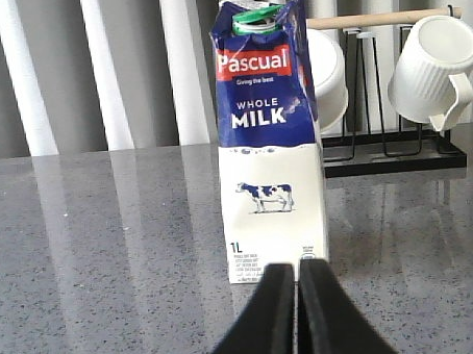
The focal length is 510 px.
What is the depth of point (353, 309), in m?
0.09
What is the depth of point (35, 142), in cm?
76.1
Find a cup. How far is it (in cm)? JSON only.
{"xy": [429, 90], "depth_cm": 54.6}
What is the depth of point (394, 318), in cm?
33.2
